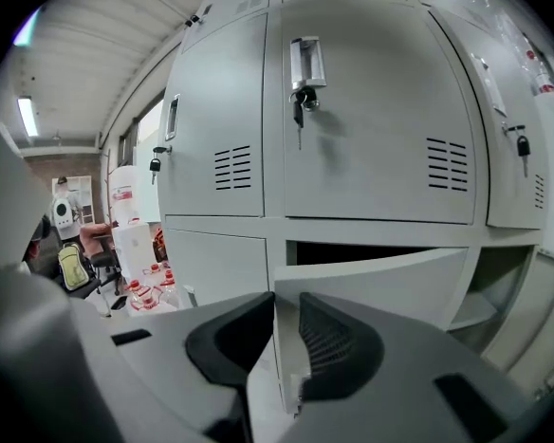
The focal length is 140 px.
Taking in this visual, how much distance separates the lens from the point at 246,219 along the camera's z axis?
207mm

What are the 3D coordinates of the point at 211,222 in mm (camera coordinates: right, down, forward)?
(-113, 1, 234)

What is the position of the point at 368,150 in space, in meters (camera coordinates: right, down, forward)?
(0.101, -0.080, 0.133)

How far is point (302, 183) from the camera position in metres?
0.168

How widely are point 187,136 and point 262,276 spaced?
0.289 m

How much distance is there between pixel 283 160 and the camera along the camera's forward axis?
0.171 meters

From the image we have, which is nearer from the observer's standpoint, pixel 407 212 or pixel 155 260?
pixel 407 212

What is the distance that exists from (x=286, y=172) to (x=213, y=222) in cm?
14.6

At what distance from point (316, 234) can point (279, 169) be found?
0.310ft

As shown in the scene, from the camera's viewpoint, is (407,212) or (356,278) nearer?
(356,278)

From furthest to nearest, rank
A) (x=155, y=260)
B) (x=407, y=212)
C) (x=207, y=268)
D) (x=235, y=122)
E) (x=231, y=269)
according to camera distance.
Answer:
1. (x=155, y=260)
2. (x=207, y=268)
3. (x=231, y=269)
4. (x=235, y=122)
5. (x=407, y=212)

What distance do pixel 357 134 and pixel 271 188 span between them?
0.400 feet

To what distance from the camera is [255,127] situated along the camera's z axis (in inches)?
6.93

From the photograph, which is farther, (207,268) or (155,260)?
(155,260)

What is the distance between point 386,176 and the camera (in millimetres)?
131

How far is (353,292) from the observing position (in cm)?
10.3

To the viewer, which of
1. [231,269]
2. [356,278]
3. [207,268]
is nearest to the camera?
[356,278]

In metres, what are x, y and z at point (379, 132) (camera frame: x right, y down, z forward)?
(0.114, -0.101, 0.123)

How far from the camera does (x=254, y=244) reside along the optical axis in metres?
0.209

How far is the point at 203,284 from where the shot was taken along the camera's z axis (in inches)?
10.99

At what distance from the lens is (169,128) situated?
0.798ft

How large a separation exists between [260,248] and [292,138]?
154 millimetres

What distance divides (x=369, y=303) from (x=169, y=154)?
41.0 cm
